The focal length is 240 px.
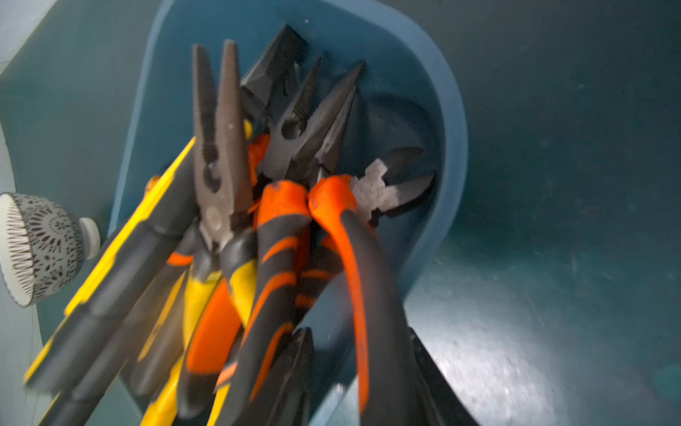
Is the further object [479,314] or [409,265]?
[479,314]

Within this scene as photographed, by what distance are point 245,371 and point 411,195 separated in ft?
0.273

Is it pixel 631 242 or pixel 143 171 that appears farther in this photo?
pixel 143 171

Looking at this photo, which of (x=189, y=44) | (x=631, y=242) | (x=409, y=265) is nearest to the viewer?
(x=409, y=265)

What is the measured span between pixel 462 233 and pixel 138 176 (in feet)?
0.637

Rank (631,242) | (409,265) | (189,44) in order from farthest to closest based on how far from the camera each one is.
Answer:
1. (189,44)
2. (631,242)
3. (409,265)

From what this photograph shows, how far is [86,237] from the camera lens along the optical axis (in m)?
0.294

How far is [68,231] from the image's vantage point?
0.886 ft

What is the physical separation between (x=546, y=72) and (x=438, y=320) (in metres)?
0.130

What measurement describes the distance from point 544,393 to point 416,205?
4.38 inches

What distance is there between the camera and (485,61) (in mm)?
119

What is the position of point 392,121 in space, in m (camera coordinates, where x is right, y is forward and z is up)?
(0.029, 0.132, 0.048)

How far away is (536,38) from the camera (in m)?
0.109

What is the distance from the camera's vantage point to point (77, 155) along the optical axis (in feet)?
1.087

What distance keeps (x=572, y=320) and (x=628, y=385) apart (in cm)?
3.1

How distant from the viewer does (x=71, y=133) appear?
0.334m

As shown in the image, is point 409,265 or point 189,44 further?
point 189,44

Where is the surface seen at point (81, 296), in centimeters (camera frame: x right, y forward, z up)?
(-9.9, 9.6, -3.0)

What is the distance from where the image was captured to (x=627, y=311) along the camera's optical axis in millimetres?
103

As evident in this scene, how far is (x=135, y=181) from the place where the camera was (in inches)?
5.94

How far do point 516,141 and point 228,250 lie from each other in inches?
5.46

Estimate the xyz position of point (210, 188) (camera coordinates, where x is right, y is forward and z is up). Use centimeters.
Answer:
(-4.9, 9.3, 0.9)

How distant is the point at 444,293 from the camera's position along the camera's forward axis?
5.38 inches
